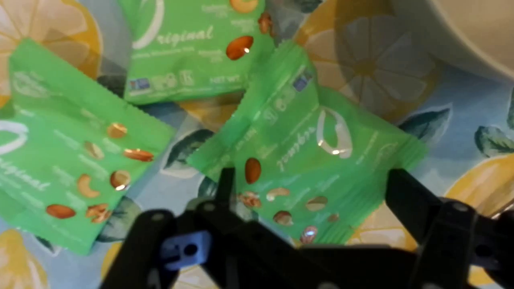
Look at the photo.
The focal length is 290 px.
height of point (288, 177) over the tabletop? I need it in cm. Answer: It's 1.8 cm up.
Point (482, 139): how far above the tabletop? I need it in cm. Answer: Its height is 0.0 cm.
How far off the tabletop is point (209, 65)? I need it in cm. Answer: It's 1.8 cm up.
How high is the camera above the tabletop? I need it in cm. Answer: The camera is at 16.6 cm.
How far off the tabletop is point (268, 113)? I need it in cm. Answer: Its height is 2.4 cm.
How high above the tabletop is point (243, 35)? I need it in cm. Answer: Its height is 1.7 cm.
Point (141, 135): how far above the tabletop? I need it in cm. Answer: It's 1.7 cm up.
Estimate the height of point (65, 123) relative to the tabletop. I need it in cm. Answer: Its height is 2.4 cm.
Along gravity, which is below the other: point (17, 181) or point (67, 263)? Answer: It's point (67, 263).
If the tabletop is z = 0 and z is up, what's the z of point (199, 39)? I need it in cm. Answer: Its height is 1.9 cm.
